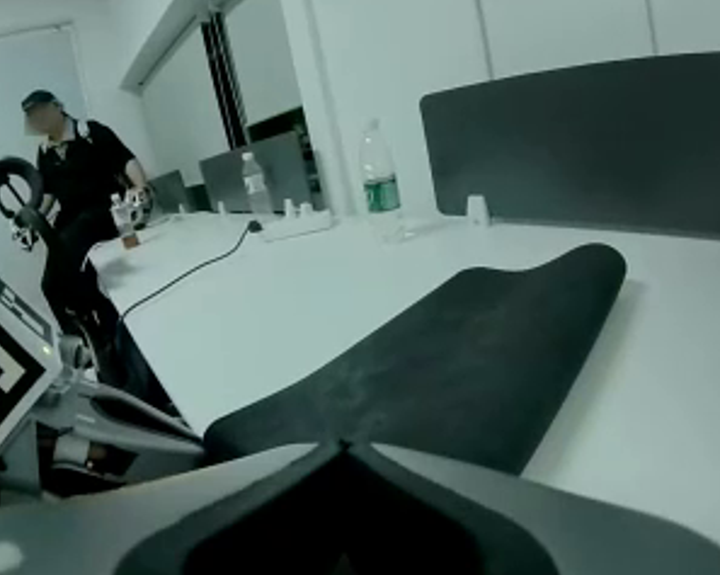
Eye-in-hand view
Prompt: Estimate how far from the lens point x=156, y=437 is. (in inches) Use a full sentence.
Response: The distance between the lens and point x=156, y=437 is 8.7 inches.

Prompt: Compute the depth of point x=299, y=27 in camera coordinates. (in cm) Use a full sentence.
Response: Point x=299, y=27 sits 85.8 centimetres from the camera.

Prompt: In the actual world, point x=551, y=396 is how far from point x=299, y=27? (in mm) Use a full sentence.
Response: Measured in 3D, the distance from point x=551, y=396 to point x=299, y=27 is 1045 millimetres.

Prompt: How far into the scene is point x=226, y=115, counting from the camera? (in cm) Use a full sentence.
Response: Point x=226, y=115 lies at roughly 159.9 centimetres from the camera.

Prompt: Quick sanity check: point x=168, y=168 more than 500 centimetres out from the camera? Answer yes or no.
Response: No.

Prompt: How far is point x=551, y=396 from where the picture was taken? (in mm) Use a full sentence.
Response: Seen from the camera, point x=551, y=396 lies at a depth of 228 millimetres.

